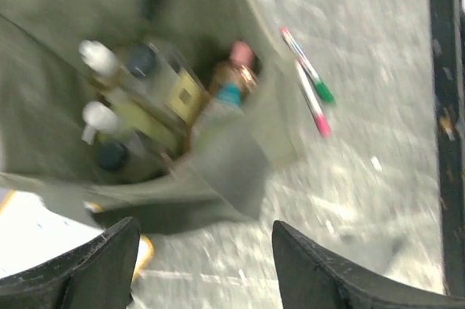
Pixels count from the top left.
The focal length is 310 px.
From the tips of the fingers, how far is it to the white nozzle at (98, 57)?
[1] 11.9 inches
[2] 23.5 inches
1
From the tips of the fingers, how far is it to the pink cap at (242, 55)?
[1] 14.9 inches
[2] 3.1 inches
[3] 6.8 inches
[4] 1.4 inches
1
